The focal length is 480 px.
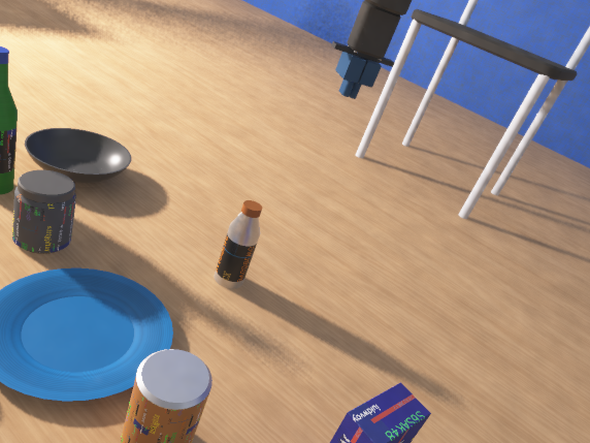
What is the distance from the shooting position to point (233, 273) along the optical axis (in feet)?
2.55

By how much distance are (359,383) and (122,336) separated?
0.34m

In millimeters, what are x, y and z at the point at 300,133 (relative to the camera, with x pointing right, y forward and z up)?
(19, 1578, 285)

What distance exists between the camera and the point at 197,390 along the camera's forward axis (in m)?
0.47

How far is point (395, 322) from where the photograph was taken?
34.03 inches

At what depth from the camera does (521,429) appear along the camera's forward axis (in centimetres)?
73.6

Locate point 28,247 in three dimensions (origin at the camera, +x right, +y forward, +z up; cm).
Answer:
(-38.5, 70.6, -3.7)

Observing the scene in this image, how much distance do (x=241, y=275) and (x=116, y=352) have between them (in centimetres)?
23.9

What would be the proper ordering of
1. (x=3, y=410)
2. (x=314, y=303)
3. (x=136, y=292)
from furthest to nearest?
(x=314, y=303)
(x=136, y=292)
(x=3, y=410)

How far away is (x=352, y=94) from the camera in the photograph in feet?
2.09

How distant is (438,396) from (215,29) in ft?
7.54

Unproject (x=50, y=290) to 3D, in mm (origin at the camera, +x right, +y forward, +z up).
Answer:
(-328, 653, -93)

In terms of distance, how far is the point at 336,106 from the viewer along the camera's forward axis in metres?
2.03

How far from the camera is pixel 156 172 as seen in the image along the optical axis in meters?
1.04

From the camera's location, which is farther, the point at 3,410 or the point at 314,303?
the point at 314,303

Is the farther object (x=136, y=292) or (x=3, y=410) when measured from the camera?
(x=136, y=292)

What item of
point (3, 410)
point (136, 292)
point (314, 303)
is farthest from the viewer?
point (314, 303)

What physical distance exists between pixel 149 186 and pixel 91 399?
1.735ft

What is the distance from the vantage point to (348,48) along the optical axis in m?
0.60

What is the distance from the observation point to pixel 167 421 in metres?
0.46

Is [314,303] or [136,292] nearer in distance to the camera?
[136,292]

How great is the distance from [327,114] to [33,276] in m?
1.40

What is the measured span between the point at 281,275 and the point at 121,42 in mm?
1315
